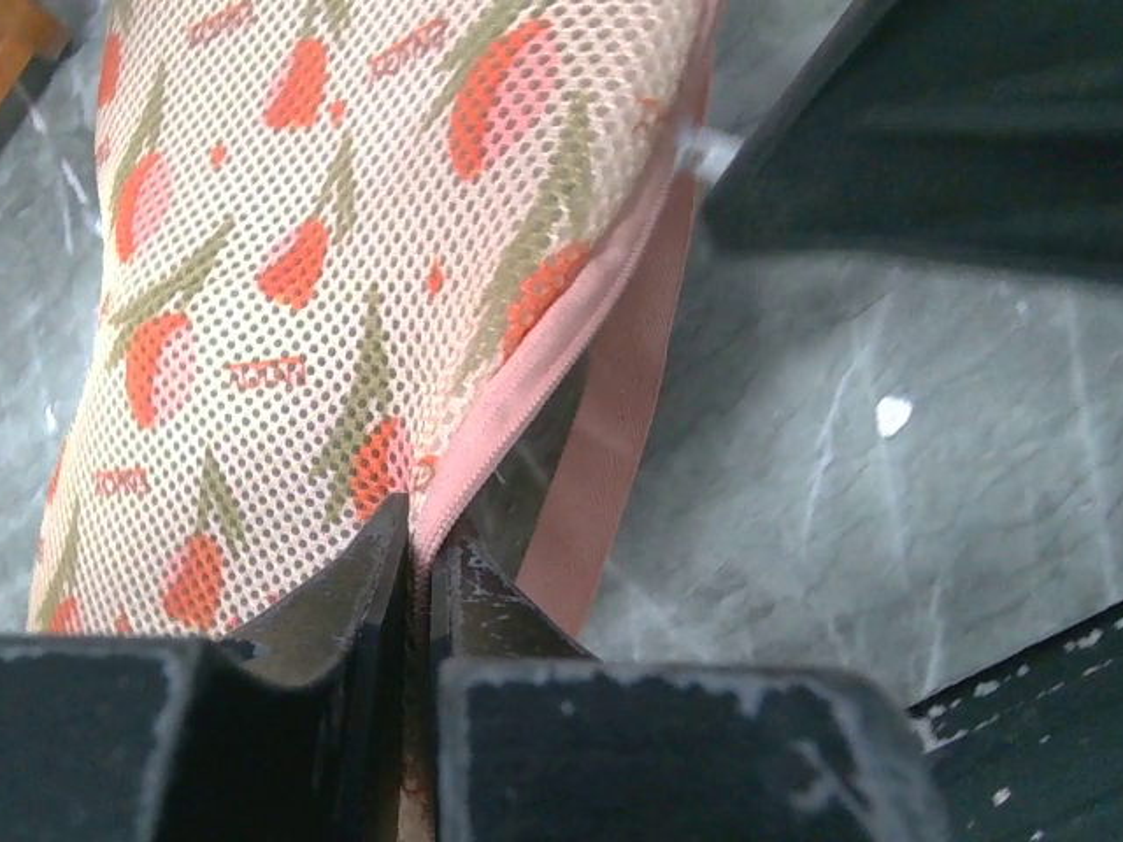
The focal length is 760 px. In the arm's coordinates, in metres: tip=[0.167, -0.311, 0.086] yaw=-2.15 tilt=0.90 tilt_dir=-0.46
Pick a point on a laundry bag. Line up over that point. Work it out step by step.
Laundry bag: pixel (336, 228)
Where the gripper would land: (477, 486)
Offset right in the picture ≈ -0.024 m
Offset up in the picture ≈ 0.060 m
Picture right, in the arm's axes = (cos(yaw), sin(yaw)) = (cos(-2.15), sin(-2.15)) = (-0.547, -0.837)
Picture up, in the arm's axes = (-sin(yaw), cos(yaw)) = (0.837, -0.547)
Move = offset right * picture right + offset up * picture up = -0.024 * (-0.547, -0.837) + 0.060 * (0.837, -0.547) = (0.063, -0.013) m
Target = tip + move = (0.167, -0.311) + (0.063, -0.013) = (0.230, -0.324) m
Length of the move = sqrt(0.063^2 + (-0.013)^2) = 0.064 m
Lined up already (within 0.02 m)? 0.064 >= 0.02, so no
